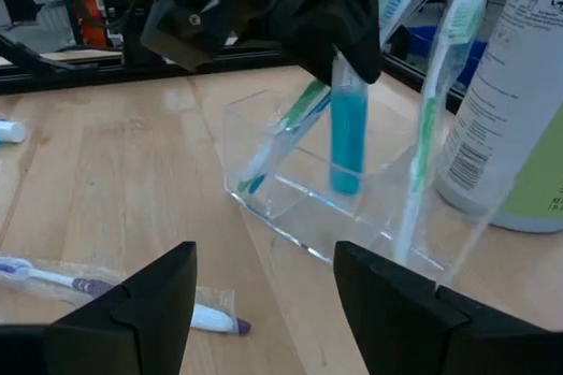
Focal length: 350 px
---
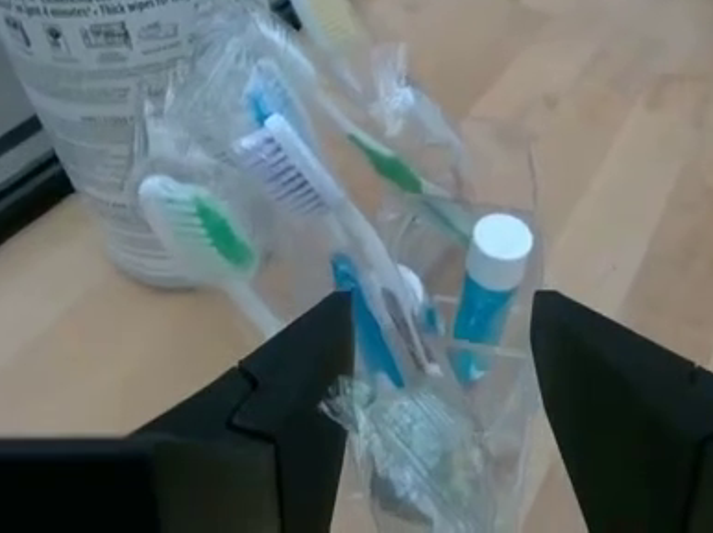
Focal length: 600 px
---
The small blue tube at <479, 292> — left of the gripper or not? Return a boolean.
false

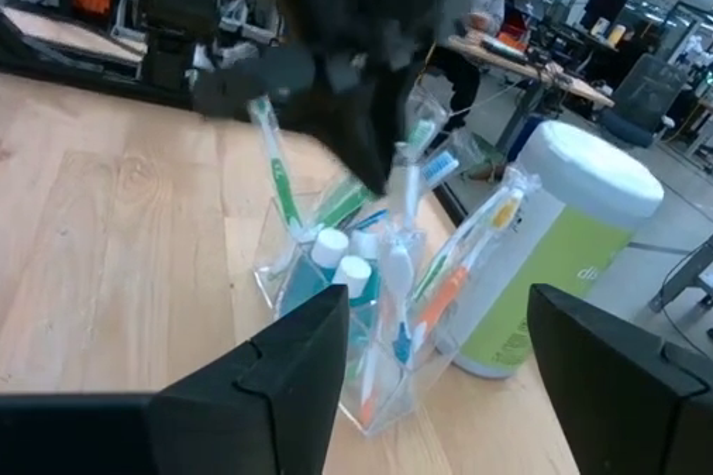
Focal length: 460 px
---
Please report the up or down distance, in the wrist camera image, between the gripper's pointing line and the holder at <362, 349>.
14.2 cm down

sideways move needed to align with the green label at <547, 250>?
10.1 cm to the right

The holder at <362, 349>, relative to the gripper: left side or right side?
left

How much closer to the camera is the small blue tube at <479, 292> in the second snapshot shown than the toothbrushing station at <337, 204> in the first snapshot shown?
6.6 cm

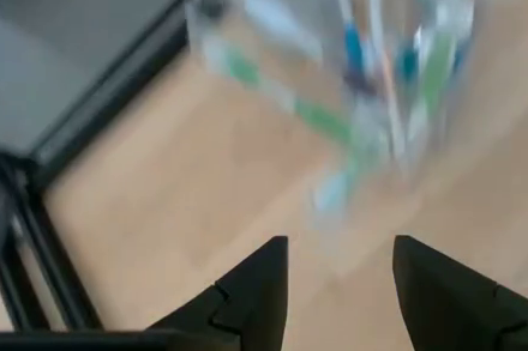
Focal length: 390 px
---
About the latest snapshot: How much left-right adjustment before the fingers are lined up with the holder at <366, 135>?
4.5 cm to the right

